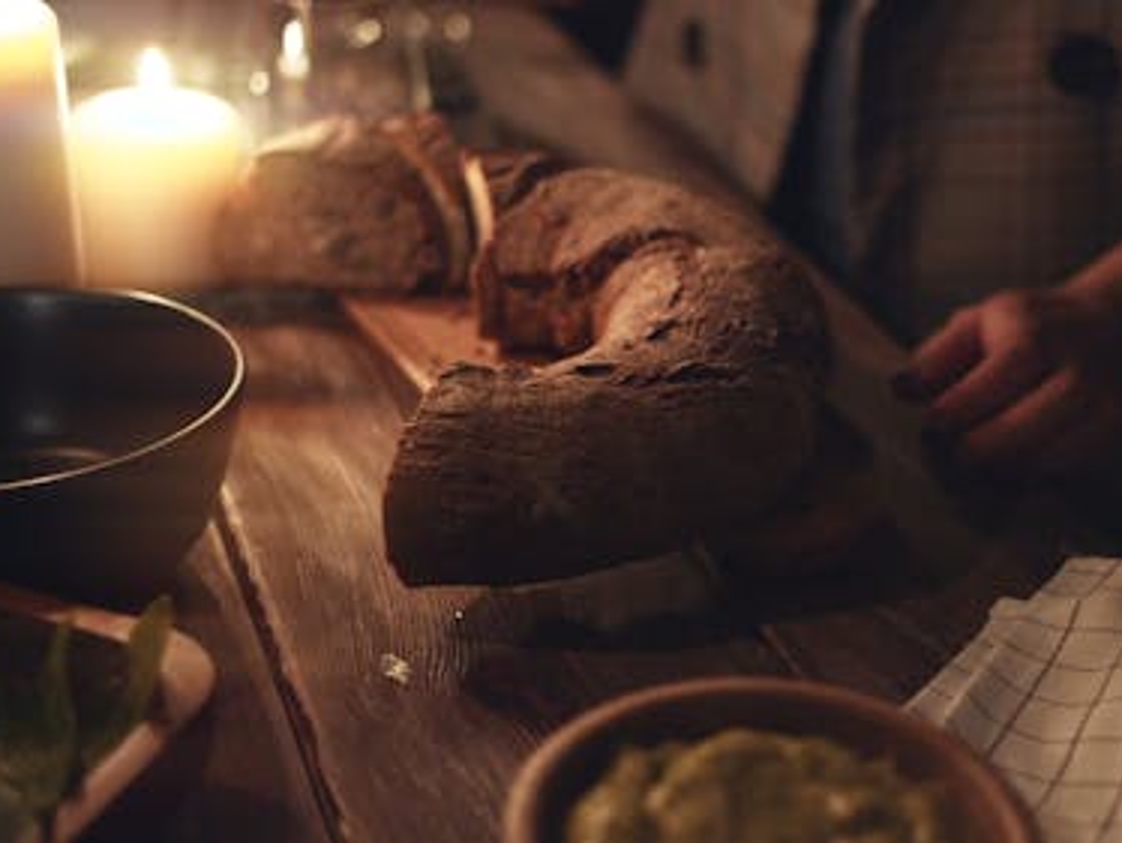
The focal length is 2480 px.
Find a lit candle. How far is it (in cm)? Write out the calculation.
Pixel: (154, 178)
Edges: (142, 286), (163, 55)
Size in the image = sqrt((163 - 142)**2 + (286 - 55)**2) = 232 px
Real size ~ 12.2 cm
Depth = focal length * real size / size in the image = 2480 * 12.2 / 232 = 130.4 cm
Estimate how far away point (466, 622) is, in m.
1.048
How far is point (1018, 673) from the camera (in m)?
1.001
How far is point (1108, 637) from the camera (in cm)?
100.7
